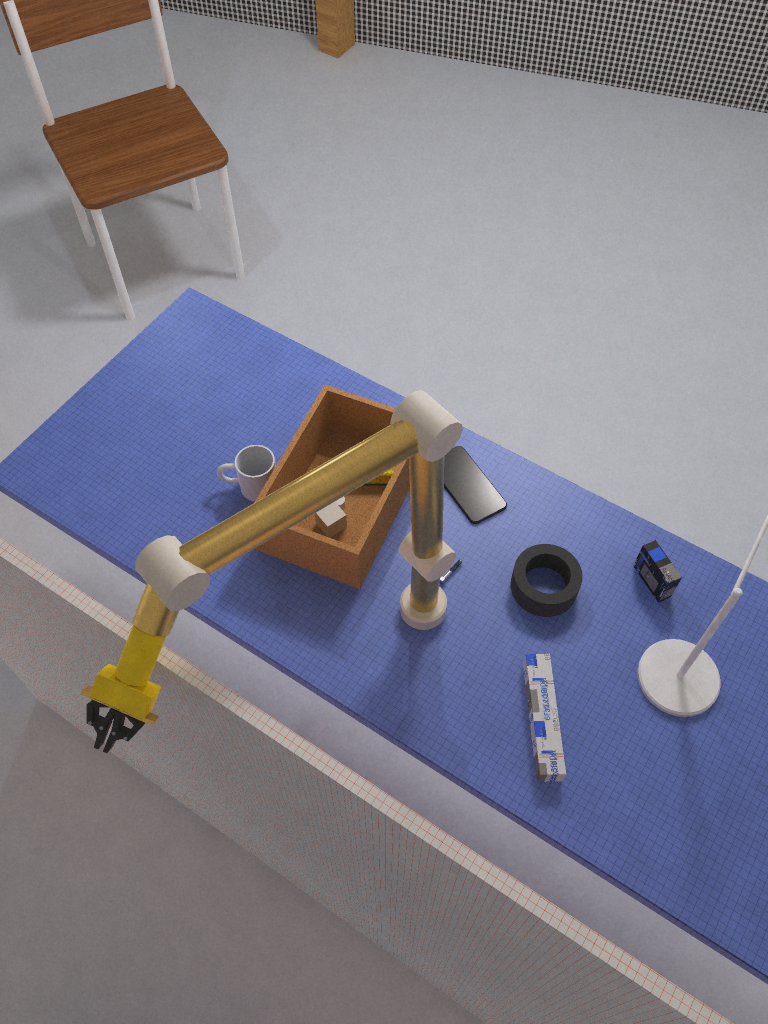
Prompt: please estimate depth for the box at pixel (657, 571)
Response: About 154 cm

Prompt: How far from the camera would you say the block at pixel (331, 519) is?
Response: About 162 cm

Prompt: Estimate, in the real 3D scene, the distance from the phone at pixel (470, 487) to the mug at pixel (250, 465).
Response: About 40 cm

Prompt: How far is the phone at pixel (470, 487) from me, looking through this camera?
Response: About 170 cm

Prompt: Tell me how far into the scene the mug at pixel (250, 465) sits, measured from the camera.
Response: About 170 cm

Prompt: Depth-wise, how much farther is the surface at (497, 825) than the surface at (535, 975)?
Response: About 89 cm

